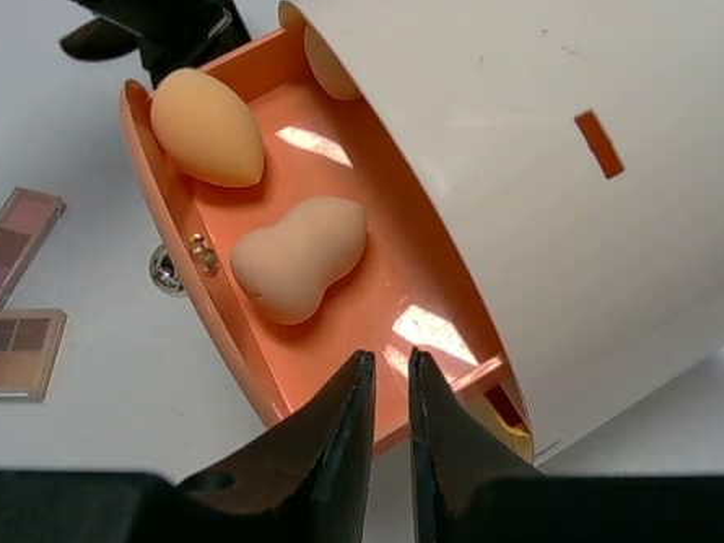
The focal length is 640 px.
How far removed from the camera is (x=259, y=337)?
246 millimetres

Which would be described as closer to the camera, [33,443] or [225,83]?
[225,83]

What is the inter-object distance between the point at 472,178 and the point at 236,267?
9.4 cm

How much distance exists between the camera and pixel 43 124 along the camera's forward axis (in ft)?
1.975

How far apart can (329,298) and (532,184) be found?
9.8 centimetres

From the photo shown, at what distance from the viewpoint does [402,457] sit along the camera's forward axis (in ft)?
1.307

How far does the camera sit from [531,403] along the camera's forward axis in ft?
0.685

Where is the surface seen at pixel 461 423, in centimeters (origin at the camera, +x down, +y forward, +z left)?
(2.4, 9.9, -1.6)

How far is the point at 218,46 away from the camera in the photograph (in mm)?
459

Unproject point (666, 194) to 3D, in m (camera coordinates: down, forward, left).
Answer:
(-0.025, 0.198, -0.098)

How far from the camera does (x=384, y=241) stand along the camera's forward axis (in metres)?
0.265

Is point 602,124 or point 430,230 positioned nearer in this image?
point 602,124

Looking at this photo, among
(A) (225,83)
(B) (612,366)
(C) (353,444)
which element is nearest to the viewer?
(C) (353,444)

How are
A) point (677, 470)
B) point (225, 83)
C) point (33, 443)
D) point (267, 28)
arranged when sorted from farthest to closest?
point (267, 28)
point (33, 443)
point (677, 470)
point (225, 83)

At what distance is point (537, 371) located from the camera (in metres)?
0.203

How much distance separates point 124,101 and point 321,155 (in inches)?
3.38

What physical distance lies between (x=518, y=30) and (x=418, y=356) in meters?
0.126

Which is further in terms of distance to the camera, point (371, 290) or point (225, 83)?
point (225, 83)

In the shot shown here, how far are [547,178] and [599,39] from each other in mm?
52

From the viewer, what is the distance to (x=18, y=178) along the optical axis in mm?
576

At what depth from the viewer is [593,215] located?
19.6 centimetres

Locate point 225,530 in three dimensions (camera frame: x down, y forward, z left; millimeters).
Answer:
(18, 44, 9)

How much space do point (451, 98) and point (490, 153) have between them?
22 mm
